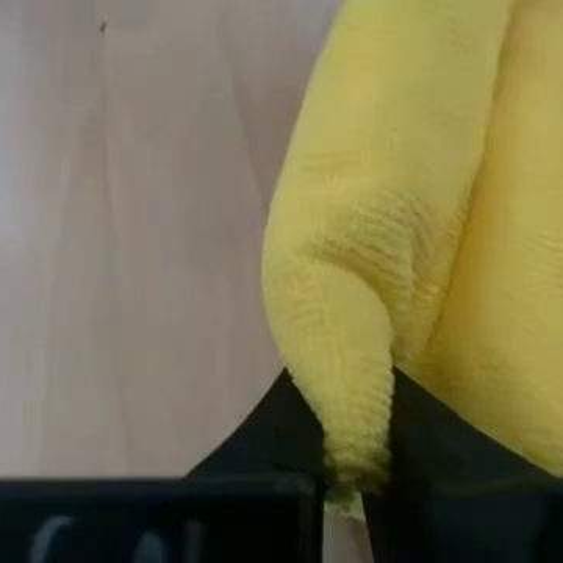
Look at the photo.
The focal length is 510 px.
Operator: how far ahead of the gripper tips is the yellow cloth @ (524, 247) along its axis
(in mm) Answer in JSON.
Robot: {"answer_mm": 9}
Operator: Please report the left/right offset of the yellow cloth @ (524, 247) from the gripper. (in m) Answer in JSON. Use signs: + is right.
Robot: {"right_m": 0.039}
